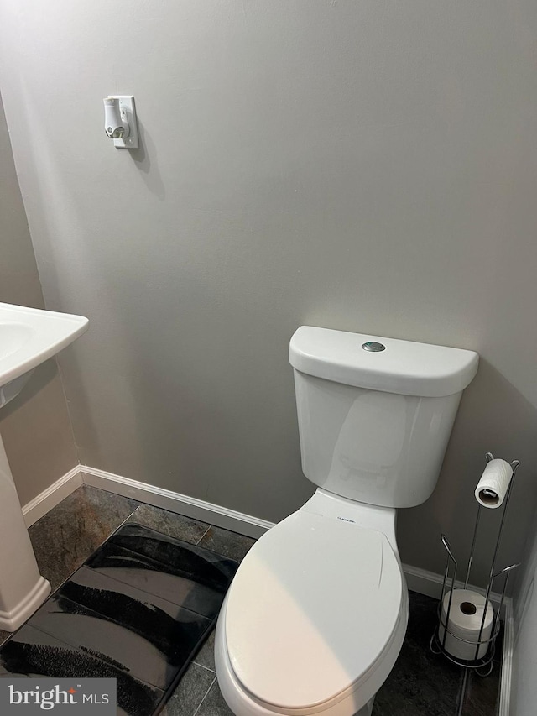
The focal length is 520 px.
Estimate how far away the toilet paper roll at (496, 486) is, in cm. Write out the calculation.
Endpoints: (503, 459), (484, 507)
Actual span ≈ 11.0 cm
Span in the image = sqrt((503 - 484)^2 + (507 - 459)^2) = 52 px
Depth = focal length * actual span / span in the image = 520 * 11.0 / 52 = 110.0 cm
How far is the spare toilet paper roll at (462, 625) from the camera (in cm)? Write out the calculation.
Endpoints: (467, 589), (467, 662)
Actual span ≈ 18.7 cm
Span in the image = 662 - 589 = 73 px
Depth = focal length * actual span / span in the image = 520 * 18.7 / 73 = 133.2 cm
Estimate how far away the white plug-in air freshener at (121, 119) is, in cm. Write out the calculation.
Endpoints: (118, 95), (123, 149)
Actual span ≈ 13.9 cm
Span in the image = sqrt((123 - 118)^2 + (149 - 95)^2) = 54 px
Depth = focal length * actual span / span in the image = 520 * 13.9 / 54 = 133.9 cm
